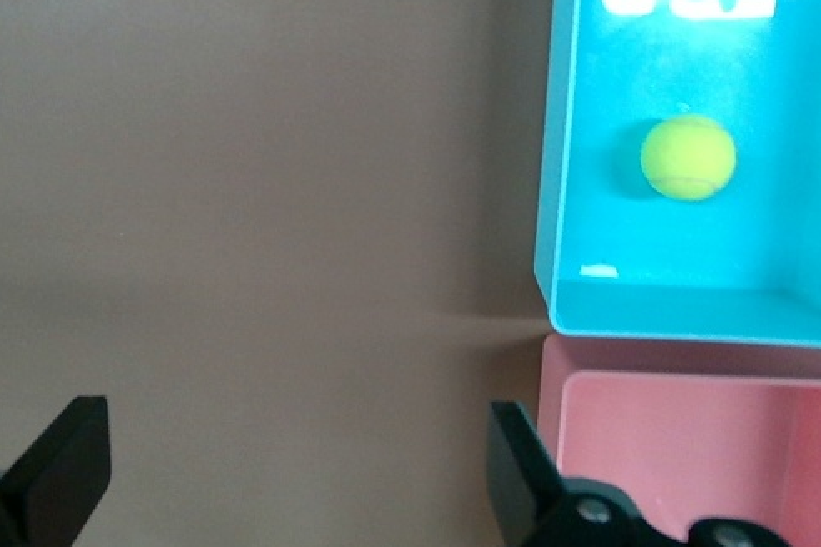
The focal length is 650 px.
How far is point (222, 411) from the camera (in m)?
0.59
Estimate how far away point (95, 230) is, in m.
0.57
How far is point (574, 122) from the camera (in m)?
0.54
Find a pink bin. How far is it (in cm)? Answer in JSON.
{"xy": [706, 429], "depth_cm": 56.2}
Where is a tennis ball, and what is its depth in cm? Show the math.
Position in the image: (688, 154)
Opposite edges: (688, 115), (688, 200)
Span in pixels = 200 − 115 = 85 px
True span ≈ 6.5 cm
Distance = focal length × true span / span in pixels = 650 × 6.5 / 85 = 49.7 cm
